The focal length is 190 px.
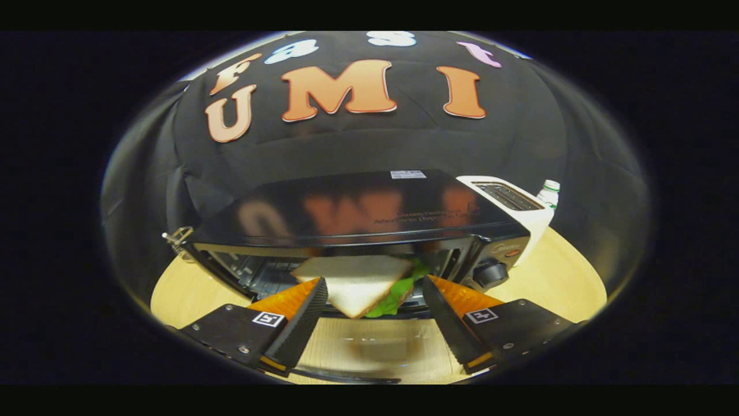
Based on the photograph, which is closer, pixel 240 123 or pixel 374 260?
pixel 374 260

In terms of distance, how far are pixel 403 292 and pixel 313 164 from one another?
603mm

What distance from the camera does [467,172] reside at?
0.655 metres

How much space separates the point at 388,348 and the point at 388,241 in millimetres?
182

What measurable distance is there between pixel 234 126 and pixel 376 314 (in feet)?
2.821

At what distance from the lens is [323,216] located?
0.563 feet

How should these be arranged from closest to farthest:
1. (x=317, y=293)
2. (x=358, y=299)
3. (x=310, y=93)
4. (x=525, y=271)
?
(x=317, y=293), (x=358, y=299), (x=525, y=271), (x=310, y=93)

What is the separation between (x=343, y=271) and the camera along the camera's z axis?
0.211m

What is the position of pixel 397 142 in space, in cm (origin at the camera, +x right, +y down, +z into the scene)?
(7.9, -28.5, 59.5)

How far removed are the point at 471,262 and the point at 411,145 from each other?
56.6 centimetres

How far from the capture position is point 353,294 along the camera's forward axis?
0.182 metres

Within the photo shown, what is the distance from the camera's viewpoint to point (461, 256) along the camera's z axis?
5.51 inches

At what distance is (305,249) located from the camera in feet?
0.418

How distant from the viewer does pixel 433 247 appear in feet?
0.424

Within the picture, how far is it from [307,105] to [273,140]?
0.196 metres

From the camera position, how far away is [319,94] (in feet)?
1.580

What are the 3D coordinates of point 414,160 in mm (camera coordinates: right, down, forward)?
(142, -225, 634)

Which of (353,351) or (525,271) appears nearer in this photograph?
(353,351)

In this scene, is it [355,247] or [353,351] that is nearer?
[355,247]

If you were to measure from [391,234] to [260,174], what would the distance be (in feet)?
2.422

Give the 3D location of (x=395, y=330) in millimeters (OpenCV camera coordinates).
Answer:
(29, 178, 209)

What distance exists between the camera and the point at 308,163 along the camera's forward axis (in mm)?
639

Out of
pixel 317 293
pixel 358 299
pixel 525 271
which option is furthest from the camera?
pixel 525 271
